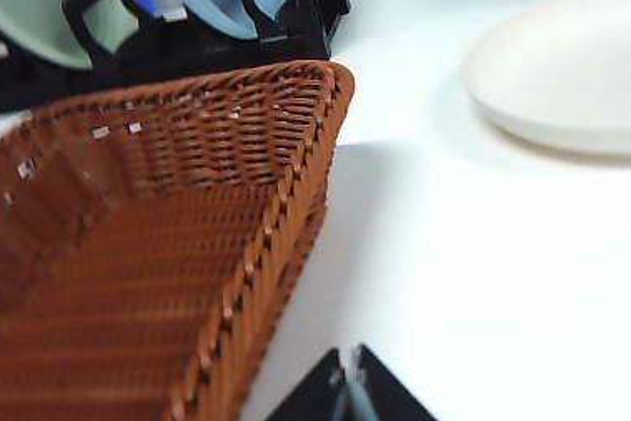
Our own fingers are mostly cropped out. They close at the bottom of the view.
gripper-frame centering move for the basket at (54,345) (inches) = left by 5.1, down by 3.8
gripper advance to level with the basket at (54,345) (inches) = 7.3
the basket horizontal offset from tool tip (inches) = left by 5.1
